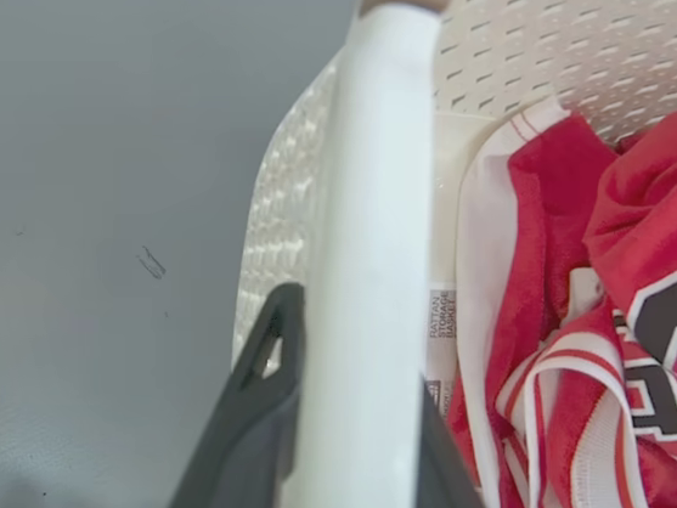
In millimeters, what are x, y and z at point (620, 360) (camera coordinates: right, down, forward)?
(88, 33, 189)

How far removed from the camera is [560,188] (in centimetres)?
21.9

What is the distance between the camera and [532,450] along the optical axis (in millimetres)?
190

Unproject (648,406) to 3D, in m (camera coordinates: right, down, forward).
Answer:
(0.096, 0.047, 0.187)

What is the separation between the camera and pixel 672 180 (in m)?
0.180

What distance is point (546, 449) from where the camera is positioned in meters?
0.189

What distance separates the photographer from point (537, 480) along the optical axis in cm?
19.2

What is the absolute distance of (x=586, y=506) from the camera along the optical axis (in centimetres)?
18.2

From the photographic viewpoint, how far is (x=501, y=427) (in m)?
0.207

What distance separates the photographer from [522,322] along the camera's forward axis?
20.5 centimetres

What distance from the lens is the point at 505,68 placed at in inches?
7.59
